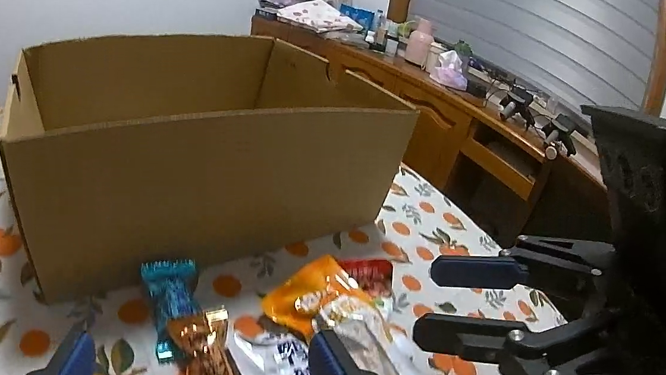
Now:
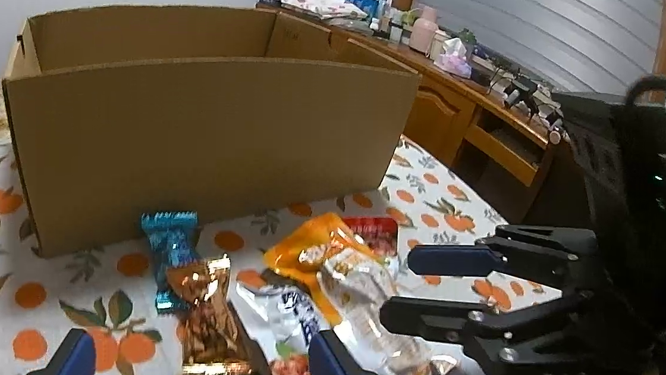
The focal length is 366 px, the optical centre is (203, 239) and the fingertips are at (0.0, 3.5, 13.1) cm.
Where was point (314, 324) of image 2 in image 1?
[308, 372]
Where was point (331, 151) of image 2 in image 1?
[328, 193]
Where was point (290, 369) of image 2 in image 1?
out of view
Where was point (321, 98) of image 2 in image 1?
[320, 144]
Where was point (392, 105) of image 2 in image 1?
[391, 143]
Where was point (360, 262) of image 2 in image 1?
[354, 309]
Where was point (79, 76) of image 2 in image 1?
[76, 138]
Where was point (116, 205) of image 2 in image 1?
[116, 252]
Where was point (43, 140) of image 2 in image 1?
[43, 197]
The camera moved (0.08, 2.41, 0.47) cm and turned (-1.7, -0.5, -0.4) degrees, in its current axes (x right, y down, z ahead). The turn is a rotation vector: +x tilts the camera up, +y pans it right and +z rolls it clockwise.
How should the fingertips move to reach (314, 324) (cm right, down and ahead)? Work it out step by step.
Match in image 1: (308, 372)
Lens distortion: too large to triangulate
Depth by eye ≈ 18.6 cm
Right of the camera ≈ 5.9 cm
Down from the camera ≈ 4.5 cm
Offset = (right, down, depth) − fingertips = (5.9, 4.5, 18.6) − (0.0, 3.5, 13.1) = (5.9, 1.0, 5.5) cm
Between the fingers? no
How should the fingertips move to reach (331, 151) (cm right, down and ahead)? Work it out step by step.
Match in image 1: (328, 193)
Lens distortion: too large to triangulate
Depth by eye ≈ 26.2 cm
Right of the camera ≈ 9.8 cm
Down from the camera ≈ -6.7 cm
Offset = (right, down, depth) − fingertips = (9.8, -6.7, 26.2) − (0.0, 3.5, 13.1) = (9.8, -10.2, 13.1) cm
Between the fingers? no
